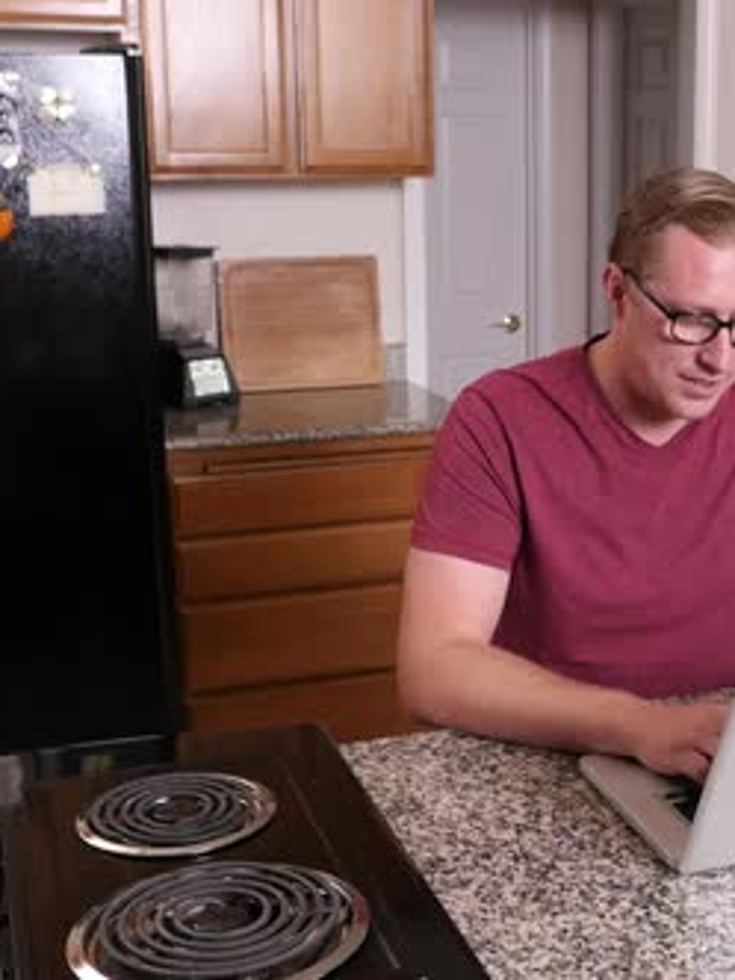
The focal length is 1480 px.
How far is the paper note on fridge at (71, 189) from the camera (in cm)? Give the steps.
Endpoints: (25, 189), (105, 189)
True size ≈ 16.5 cm
Apparent size = 105 - 25 = 80 px
Depth = focal length × true size / apparent size = 1480 × 16.5 / 80 = 305.2 cm
